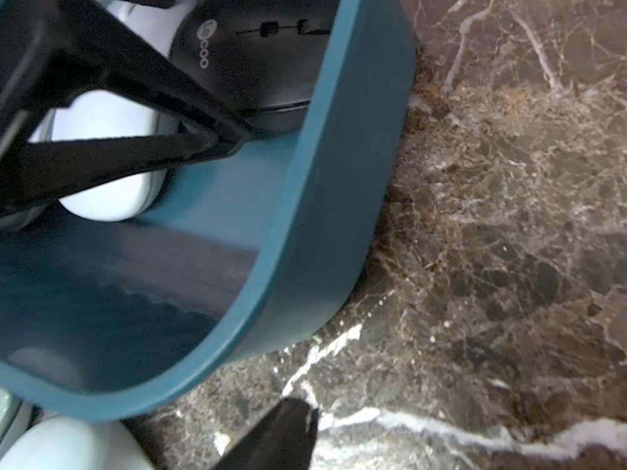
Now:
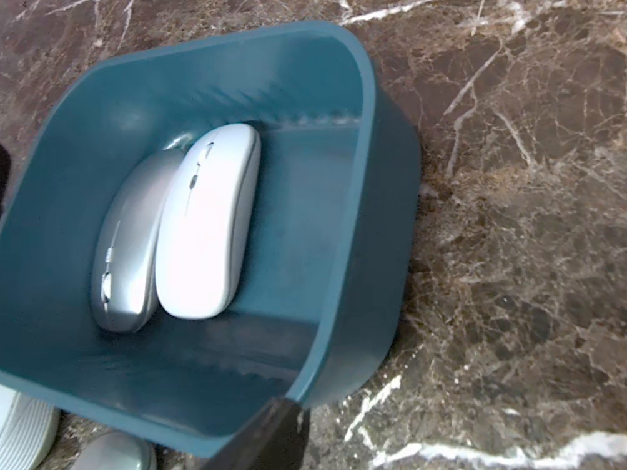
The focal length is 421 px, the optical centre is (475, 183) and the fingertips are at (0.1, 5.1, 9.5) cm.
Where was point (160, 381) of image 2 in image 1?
[43, 303]
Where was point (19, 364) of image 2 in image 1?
out of view
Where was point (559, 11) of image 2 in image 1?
out of view
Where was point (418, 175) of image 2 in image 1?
[409, 83]
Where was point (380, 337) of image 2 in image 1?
[340, 278]
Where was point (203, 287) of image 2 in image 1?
[114, 184]
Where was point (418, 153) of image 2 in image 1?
[412, 55]
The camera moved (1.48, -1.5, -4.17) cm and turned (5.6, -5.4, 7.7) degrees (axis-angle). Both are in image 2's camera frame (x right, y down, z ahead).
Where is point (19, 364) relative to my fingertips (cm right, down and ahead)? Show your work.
Same point in image 1: out of view, so can't triangulate
Estimated depth ≈ 21.0 cm
Right of the camera ≈ -22.9 cm
Down from the camera ≈ 8.5 cm
From the fingertips = (right, down, depth) - fingertips = (-22.9, 8.5, 21.0) - (0.1, 5.1, 9.5) = (-23.0, 3.4, 11.5) cm
Between the fingers? no
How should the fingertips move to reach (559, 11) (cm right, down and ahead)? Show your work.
Same point in image 1: out of view, so can't triangulate
Estimated depth ≈ 22.2 cm
Right of the camera ≈ 4.5 cm
Down from the camera ≈ -8.5 cm
From the fingertips = (right, down, depth) - fingertips = (4.5, -8.5, 22.2) - (0.1, 5.1, 9.5) = (4.4, -13.6, 12.7) cm
Between the fingers? no
